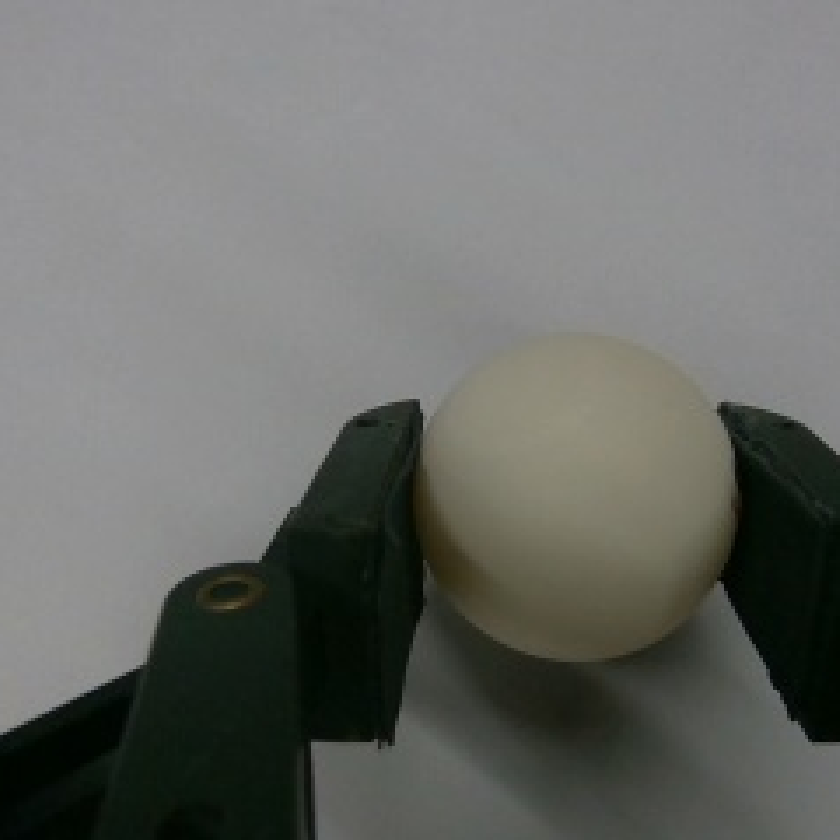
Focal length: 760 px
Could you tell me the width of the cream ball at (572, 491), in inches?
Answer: about 1.3 inches
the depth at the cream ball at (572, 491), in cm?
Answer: about 7.1 centimeters
